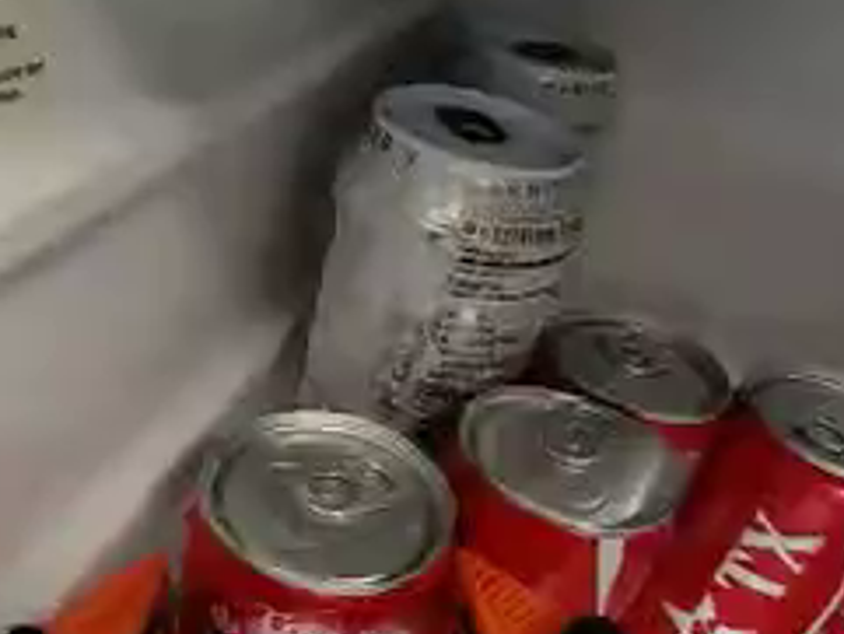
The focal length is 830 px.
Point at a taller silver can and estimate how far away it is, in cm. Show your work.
Position in the image: (464, 187)
Opposite edges: (337, 228), (558, 296)
Size in pixels = √((558 - 337)² + (296 - 228)²) = 231 px
Physical size ≈ 5.9 cm
Depth = focal length × physical size / size in pixels = 830 × 5.9 / 231 = 21.2 cm
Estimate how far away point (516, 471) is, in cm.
18.9
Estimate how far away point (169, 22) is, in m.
0.146
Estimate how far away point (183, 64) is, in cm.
15.5
